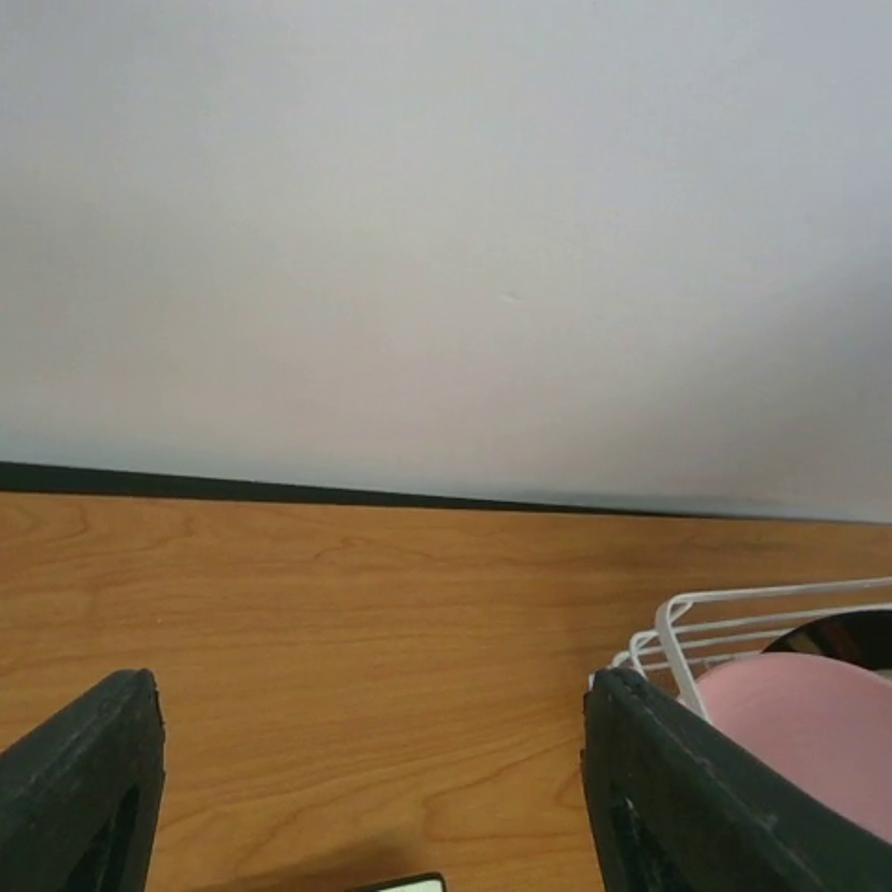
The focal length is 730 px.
From the tips of the fingers, how far forward along the approach axis is the pink plate near (868, 747)? Report lengths in centimeters. Around 18.6 cm.
How far should the hand move laterally to line up with the pink plate near (868, 747)? Report lengths in centimeters. 24.2 cm to the right.
